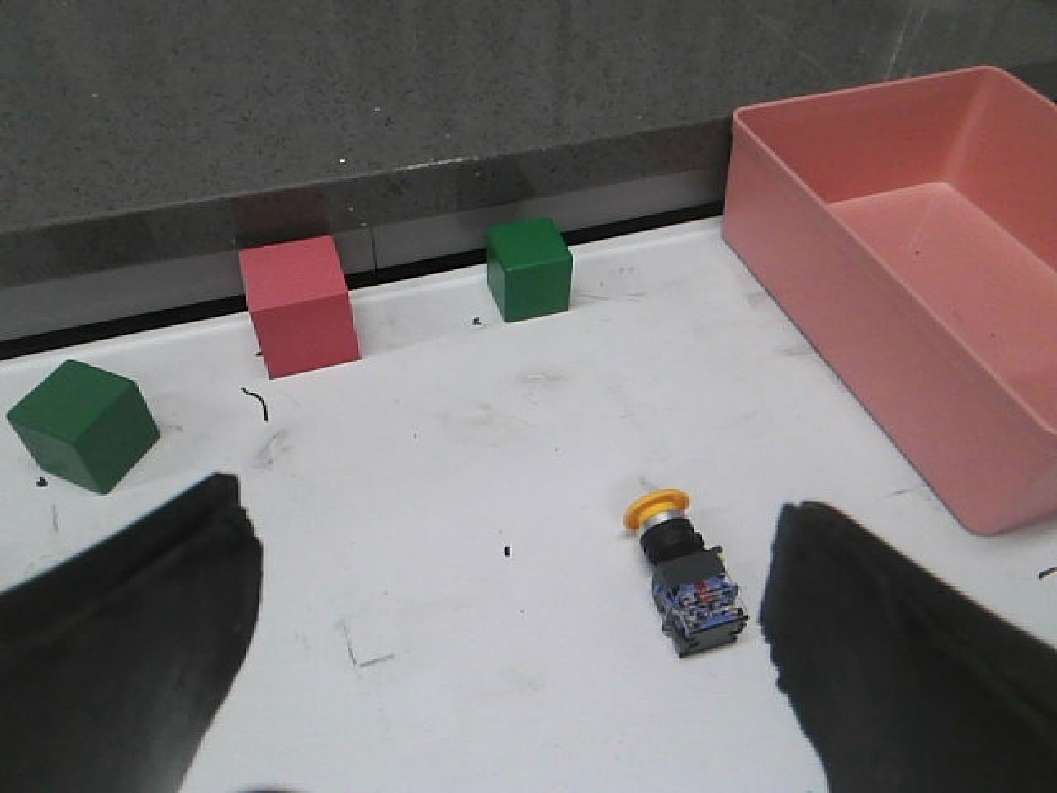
quick check: the pink bin at (x=894, y=205) or the green cube at (x=86, y=425) closer to cam?
Answer:
green cube
Find the true width of the green cube at (x=86, y=425). (in mm) No need to be exact. Just the number.
Answer:
72
distance the green cube at (x=86, y=425) and the pink bin at (x=894, y=205)
(in mm) No need to be exact. Just the number.
Answer:
604
